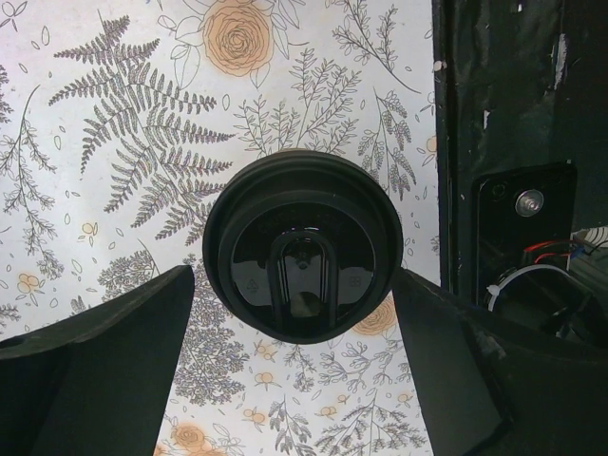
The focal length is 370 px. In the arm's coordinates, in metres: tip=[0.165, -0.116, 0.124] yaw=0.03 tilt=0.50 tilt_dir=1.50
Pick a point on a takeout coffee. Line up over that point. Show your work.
Takeout coffee: pixel (302, 245)
Spot straight below the gripper: (293, 275)
Offset right in the picture: about 0.003 m
Offset up in the picture: about 0.013 m
Picture right, in the arm's axes = (cos(yaw), sin(yaw)) = (cos(0.03), sin(0.03)) = (1.000, 0.030)
Picture up, in the arm's axes = (-sin(yaw), cos(yaw)) = (-0.030, 1.000)
Move = offset right * picture right + offset up * picture up = 0.003 * (1.000, 0.030) + 0.013 * (-0.030, 1.000) = (0.003, 0.013) m
Goal = tip + move = (0.165, -0.116) + (0.003, 0.013) = (0.168, -0.103) m
Length of the move = sqrt(0.003^2 + 0.013^2) = 0.013 m
Lined up to begin with (within 0.02 m)? 0.013 < 0.02, so yes
